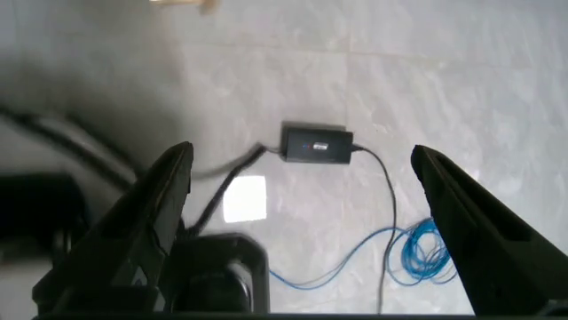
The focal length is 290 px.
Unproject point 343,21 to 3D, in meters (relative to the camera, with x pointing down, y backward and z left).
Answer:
(-0.397, -0.842, -0.176)

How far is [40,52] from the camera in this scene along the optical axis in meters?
0.647

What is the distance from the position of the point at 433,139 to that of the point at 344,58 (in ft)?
1.380

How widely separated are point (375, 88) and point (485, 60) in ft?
1.419

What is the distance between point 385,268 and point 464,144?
1.708 ft

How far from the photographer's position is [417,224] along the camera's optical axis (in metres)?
1.022

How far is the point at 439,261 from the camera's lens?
41.26 inches

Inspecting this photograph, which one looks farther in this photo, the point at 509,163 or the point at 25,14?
the point at 509,163

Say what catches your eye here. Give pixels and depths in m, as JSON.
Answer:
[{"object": "black power brick", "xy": [317, 145], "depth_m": 0.820}]

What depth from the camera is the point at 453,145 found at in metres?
1.015

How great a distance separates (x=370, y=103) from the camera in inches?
35.60

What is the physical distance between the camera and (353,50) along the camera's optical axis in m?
0.867

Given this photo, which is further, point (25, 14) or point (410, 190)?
point (410, 190)

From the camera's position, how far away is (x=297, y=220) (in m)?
0.896

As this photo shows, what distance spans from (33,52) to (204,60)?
14.56 inches

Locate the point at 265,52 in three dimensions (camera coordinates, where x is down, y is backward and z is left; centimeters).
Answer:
(-29.4, -80.5, 4.6)

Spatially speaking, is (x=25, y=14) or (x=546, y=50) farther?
(x=546, y=50)

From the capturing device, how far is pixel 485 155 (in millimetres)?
1062
